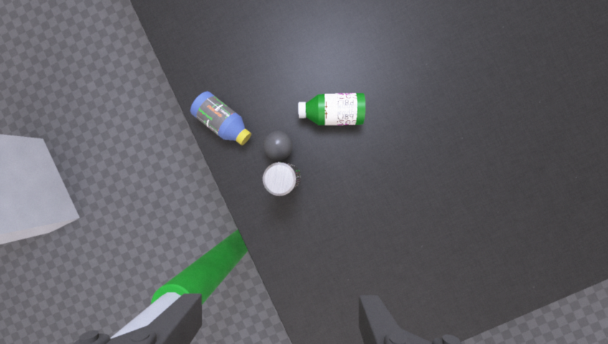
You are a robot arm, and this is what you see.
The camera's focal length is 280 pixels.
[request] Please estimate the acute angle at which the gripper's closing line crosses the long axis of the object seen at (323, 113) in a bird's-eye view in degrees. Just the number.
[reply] 1
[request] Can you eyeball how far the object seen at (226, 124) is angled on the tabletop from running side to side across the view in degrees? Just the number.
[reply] 38
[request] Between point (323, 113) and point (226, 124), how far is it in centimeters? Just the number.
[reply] 18
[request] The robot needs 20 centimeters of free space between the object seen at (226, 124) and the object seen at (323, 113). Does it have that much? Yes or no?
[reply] no
